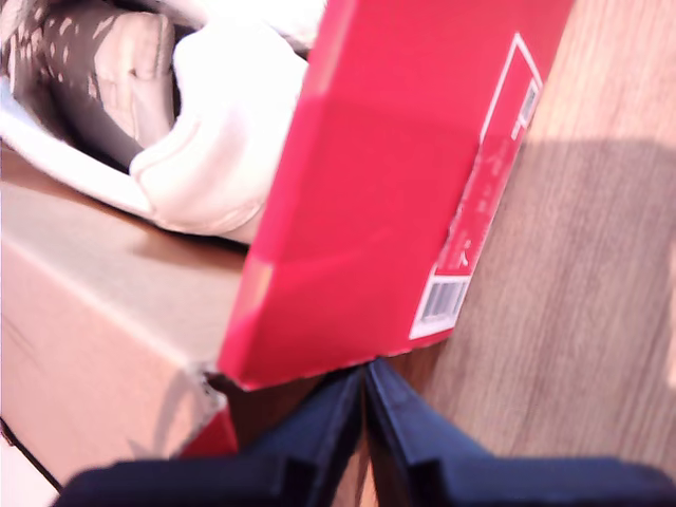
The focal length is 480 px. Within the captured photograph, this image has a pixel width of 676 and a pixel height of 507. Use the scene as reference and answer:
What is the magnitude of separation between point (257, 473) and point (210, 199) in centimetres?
9.9

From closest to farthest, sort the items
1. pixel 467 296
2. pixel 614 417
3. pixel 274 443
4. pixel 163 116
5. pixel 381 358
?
pixel 274 443
pixel 381 358
pixel 614 417
pixel 467 296
pixel 163 116

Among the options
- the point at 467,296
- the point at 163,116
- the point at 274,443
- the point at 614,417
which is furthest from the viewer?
the point at 163,116

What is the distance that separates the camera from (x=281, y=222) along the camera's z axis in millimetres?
80

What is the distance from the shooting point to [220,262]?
0.153 metres

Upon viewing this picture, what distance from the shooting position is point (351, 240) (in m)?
0.096

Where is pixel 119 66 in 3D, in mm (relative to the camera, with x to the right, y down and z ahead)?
(-101, -86, 210)

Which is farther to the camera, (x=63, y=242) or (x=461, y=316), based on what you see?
(x=461, y=316)

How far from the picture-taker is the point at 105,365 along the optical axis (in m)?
0.111

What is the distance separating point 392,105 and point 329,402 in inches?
2.40

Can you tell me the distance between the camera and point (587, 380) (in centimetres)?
15.3

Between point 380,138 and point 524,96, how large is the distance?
0.241 ft

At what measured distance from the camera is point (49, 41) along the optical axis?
23.3 cm

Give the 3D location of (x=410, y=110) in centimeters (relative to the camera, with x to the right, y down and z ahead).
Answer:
(1.2, -3.1, 9.6)

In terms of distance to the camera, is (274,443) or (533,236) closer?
(274,443)

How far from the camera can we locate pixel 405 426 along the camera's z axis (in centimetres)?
8.9

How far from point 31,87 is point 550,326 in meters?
0.237

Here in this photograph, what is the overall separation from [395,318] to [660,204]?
9.0 cm

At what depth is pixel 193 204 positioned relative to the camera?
0.457 ft

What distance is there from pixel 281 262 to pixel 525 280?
10.9 cm

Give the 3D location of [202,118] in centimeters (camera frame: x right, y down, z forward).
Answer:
(-4.1, -4.0, 13.3)

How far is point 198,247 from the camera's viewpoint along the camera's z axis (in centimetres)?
16.3
